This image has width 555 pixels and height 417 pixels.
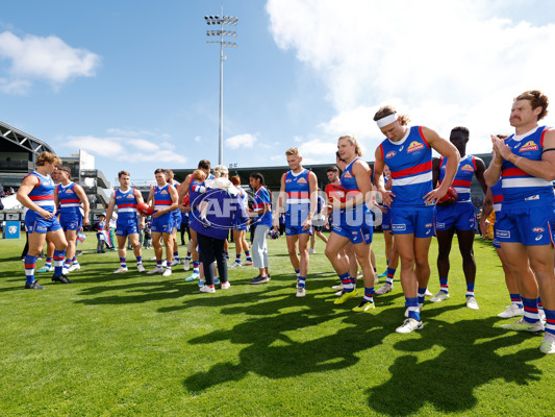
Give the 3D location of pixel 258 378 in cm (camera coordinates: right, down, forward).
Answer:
(-14, 128, 223)

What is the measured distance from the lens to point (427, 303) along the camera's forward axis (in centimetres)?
419

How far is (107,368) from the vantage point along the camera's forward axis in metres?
2.45

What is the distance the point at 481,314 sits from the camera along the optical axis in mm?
3636

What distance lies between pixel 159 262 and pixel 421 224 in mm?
5810

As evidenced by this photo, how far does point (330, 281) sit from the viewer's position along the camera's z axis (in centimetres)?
585

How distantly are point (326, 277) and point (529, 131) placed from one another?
14.4 ft

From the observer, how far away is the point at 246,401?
1.96m

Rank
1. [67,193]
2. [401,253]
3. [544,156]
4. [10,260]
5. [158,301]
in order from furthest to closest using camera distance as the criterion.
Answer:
[10,260] → [67,193] → [158,301] → [401,253] → [544,156]

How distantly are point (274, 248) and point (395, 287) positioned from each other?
7.79 metres

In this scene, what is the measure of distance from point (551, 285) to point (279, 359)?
8.39ft

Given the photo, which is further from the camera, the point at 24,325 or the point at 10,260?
the point at 10,260

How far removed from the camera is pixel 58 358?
267 centimetres

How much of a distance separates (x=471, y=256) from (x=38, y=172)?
23.9 ft

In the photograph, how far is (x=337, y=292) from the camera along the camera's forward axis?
15.7ft

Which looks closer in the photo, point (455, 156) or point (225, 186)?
point (455, 156)

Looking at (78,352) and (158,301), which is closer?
(78,352)

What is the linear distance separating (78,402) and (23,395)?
1.51ft

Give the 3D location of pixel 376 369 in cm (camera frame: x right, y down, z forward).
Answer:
(79, 128, 232)

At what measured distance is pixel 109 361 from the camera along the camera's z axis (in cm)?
257

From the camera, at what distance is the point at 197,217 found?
512cm

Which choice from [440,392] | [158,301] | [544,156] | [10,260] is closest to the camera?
[440,392]

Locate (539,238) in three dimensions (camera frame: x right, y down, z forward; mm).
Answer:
(2393, 271, 2616)
